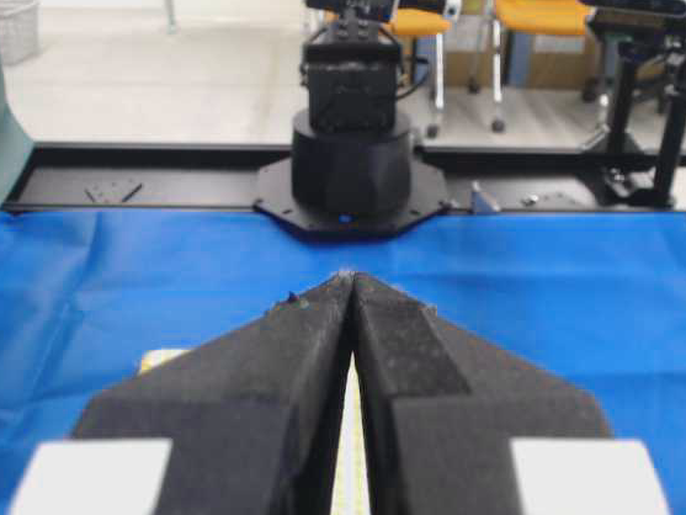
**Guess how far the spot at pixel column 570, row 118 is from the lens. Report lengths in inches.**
129.9 inches.

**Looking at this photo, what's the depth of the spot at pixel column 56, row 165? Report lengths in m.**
0.898 metres.

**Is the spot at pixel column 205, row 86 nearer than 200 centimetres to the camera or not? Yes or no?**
No.

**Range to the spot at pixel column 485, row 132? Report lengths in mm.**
3166 millimetres.

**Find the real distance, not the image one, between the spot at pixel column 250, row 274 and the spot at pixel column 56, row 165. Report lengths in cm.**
34.3 centimetres.

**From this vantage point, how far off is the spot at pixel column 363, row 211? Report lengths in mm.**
740 millimetres.

